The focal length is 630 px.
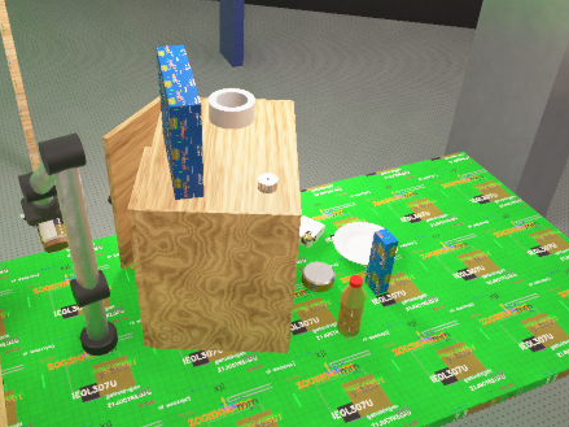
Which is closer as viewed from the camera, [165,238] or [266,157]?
[165,238]

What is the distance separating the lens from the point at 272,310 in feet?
4.570

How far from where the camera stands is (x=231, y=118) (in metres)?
1.437

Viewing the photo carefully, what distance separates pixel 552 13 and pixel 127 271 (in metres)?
1.821

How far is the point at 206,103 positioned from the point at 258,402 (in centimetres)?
71.6

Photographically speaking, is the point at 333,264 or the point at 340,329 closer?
the point at 340,329

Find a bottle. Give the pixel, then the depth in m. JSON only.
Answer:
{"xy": [351, 308], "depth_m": 1.471}

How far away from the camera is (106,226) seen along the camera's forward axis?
279.7 centimetres

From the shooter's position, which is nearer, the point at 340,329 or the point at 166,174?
the point at 166,174

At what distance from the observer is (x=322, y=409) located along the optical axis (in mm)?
1374

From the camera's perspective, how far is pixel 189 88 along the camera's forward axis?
1162mm

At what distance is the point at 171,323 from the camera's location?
1415mm

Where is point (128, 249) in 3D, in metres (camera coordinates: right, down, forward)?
(-0.410, 0.096, 1.641)

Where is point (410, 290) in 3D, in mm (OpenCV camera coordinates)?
(325, 198, 1669)

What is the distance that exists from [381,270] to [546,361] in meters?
0.424

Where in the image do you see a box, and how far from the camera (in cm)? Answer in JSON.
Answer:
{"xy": [180, 122], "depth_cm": 113.2}

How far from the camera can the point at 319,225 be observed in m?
1.806

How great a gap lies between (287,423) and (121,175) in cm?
68.2

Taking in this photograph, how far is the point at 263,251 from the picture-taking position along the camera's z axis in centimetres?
128.1
